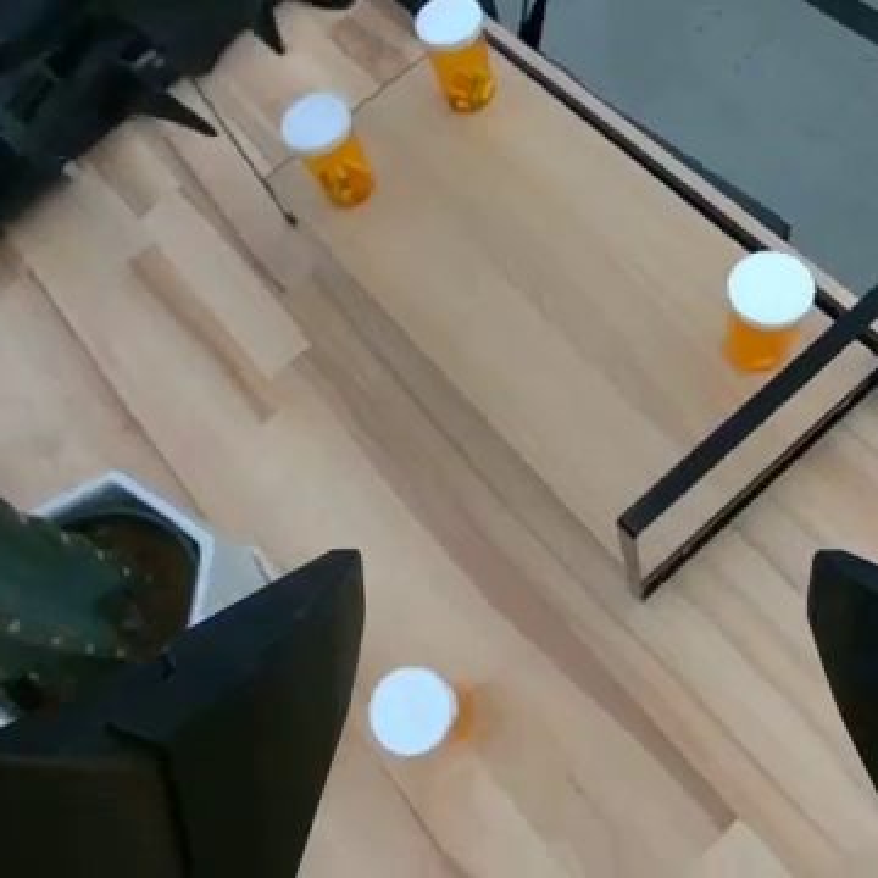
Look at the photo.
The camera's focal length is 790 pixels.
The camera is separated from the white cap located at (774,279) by 16.6in.
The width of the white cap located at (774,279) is 1.8in.
